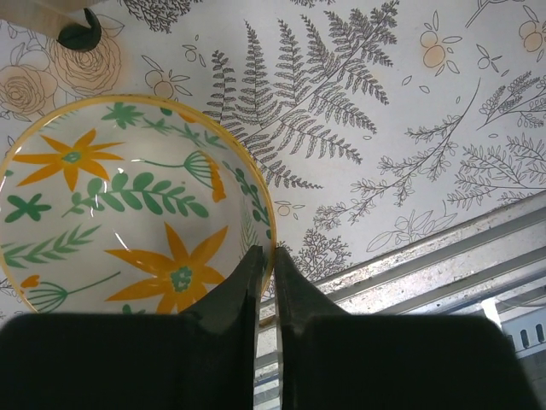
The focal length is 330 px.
From where the picture was taken, the spot at (240, 90) is about 0.19 m away.
The picture puts the spot at (531, 71) at a depth of 0.19 m.
The depth of the spot at (71, 192) is 0.17 m.
Between the spot at (521, 131) and the spot at (249, 323), the one closer to the camera is the spot at (249, 323).
